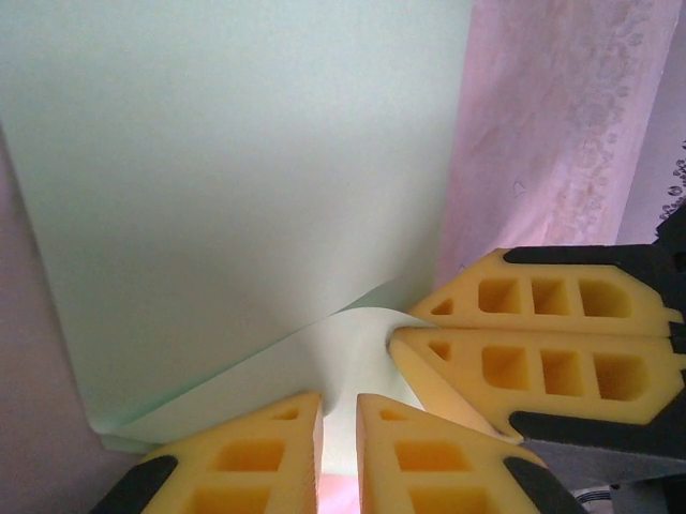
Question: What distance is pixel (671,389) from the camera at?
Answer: 8.6 centimetres.

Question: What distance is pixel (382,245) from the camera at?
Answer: 10.6 centimetres.

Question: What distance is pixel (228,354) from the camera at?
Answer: 7.6 centimetres.

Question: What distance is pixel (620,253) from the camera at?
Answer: 10.8 centimetres.

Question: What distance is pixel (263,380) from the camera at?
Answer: 8.3 centimetres.

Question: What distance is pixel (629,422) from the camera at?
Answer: 8.5 centimetres.

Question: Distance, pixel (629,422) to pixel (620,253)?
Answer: 4.4 centimetres.

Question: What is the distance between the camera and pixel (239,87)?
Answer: 6.3 centimetres.

